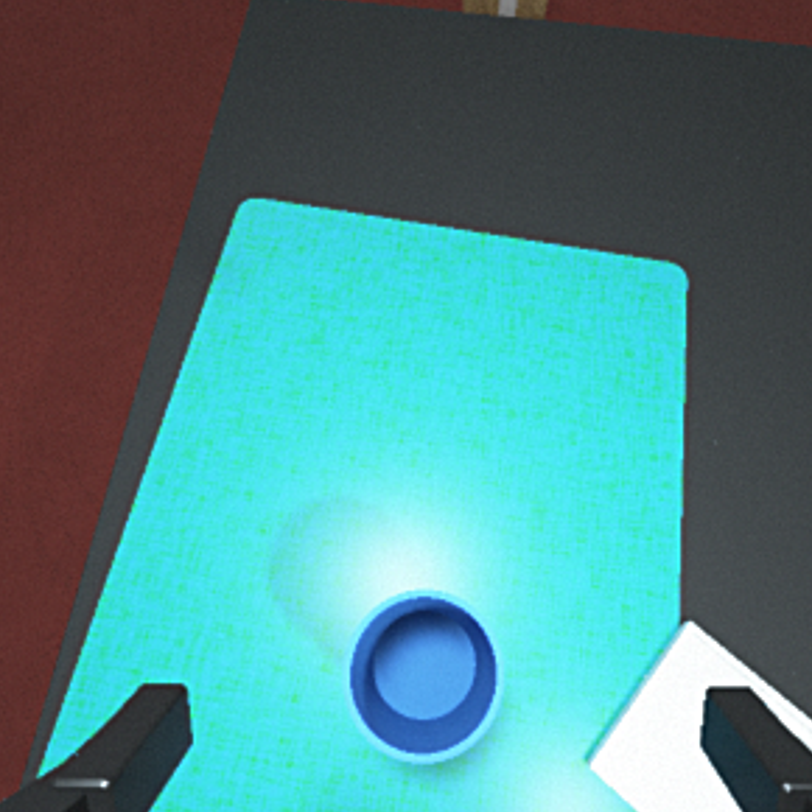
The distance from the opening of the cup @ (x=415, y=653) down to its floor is 5 inches.
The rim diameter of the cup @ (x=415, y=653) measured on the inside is 3 inches.
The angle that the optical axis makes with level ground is 66 deg.
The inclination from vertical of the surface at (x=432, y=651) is 90 deg.
